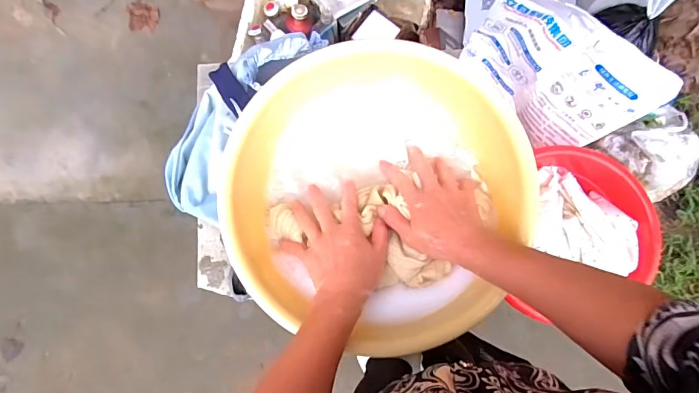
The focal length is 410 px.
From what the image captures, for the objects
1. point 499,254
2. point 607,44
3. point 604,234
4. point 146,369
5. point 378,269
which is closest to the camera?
point 499,254

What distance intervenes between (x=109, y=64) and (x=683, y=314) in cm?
187.5

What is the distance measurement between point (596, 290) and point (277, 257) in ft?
1.220

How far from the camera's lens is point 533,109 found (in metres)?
0.864

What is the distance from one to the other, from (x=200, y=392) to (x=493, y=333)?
987 millimetres

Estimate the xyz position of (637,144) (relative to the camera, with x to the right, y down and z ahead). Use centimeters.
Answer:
(87.8, -15.9, 125.3)

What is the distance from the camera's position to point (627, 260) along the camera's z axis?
0.775 m

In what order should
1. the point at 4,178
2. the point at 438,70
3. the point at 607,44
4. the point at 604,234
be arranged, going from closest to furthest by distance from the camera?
1. the point at 438,70
2. the point at 607,44
3. the point at 604,234
4. the point at 4,178

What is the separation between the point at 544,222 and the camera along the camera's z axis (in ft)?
2.653

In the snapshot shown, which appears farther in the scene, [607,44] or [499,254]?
[607,44]

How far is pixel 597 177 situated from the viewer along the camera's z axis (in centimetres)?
83.1

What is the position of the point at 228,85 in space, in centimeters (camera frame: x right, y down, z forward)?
(-29.5, -27.2, 100.4)

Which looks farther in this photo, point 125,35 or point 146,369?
point 125,35

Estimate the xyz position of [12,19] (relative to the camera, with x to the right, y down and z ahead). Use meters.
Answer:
(-1.419, -0.747, 1.735)

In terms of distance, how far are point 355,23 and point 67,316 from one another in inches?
54.15

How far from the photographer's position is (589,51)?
720 mm

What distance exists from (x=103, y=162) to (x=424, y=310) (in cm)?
148.5

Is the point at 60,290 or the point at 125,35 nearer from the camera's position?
the point at 60,290

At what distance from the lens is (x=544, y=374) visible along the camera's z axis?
1.652 ft

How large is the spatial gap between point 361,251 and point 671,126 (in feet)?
4.350

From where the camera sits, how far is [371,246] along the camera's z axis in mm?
512

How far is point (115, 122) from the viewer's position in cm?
158.2

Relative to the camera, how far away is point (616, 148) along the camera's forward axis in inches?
51.49
